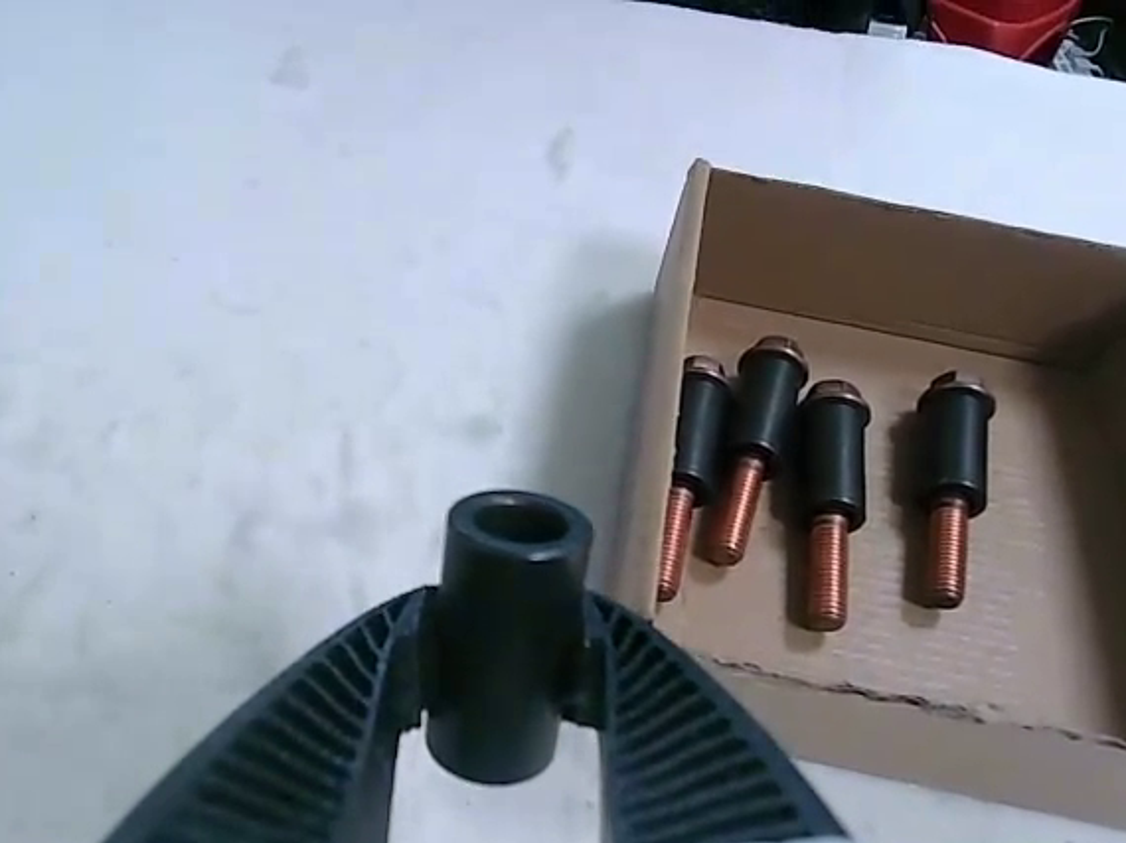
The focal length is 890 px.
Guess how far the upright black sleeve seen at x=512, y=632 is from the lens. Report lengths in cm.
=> 12.1 cm.
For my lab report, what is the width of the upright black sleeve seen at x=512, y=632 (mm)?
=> Around 23 mm across.
